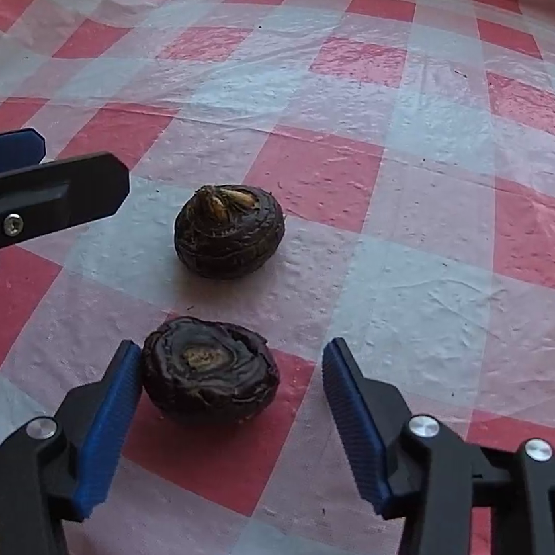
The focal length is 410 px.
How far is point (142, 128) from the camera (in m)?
0.218
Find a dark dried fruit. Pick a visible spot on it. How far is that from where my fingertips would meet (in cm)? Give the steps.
Where the fingertips would meet: at (238, 361), depth ≈ 12.9 cm
Dark dried fruit: at (201, 370), depth ≈ 10.8 cm
Ahead = object depth − fingertip depth = 10.8 − 12.9 = -2.1 cm
Right of the fingertips ≈ -1.0 cm
Down from the fingertips ≈ -0.3 cm
Total distance = √(ahead² + right² + down²) = √((-2.1)² + (-1.0)² + (-0.3)²) = 2.3 cm
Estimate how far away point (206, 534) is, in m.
0.101
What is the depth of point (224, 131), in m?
0.205
